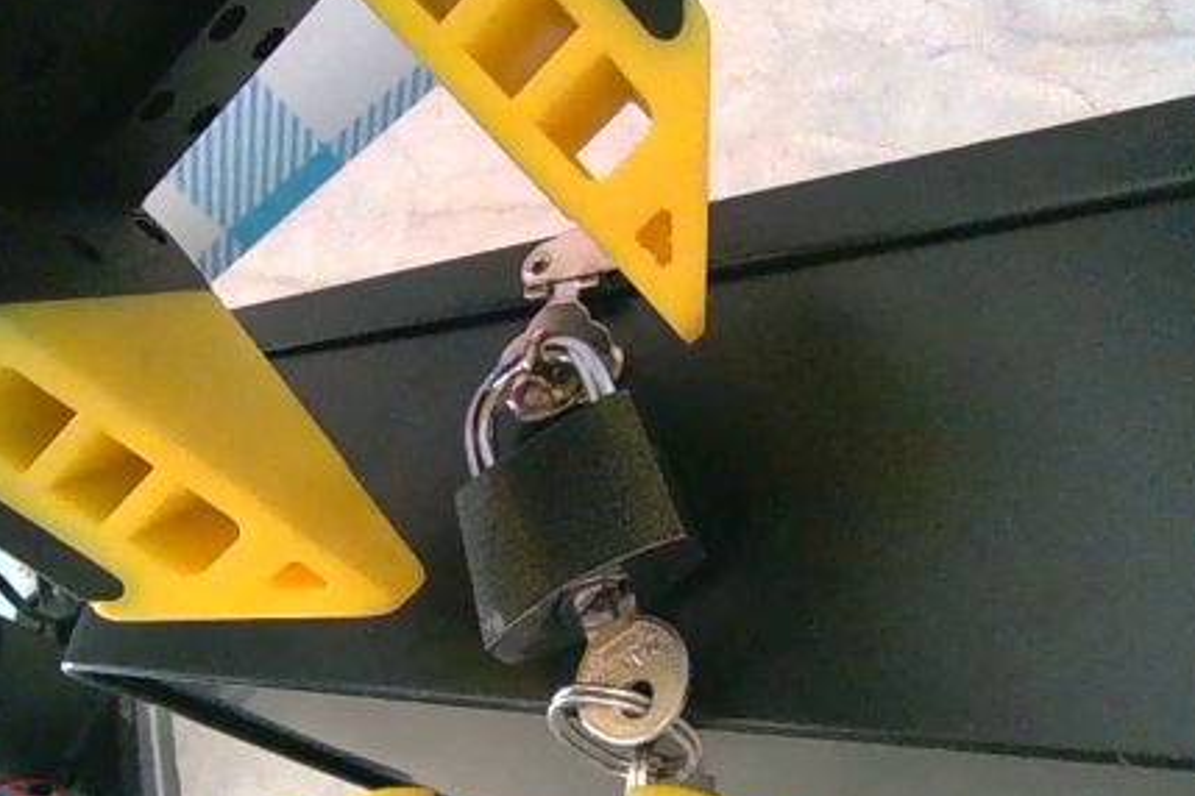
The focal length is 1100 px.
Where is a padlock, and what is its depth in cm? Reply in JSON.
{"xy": [564, 513], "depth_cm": 14.9}
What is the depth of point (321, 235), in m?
0.619
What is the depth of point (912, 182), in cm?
15.7
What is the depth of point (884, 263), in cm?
15.5
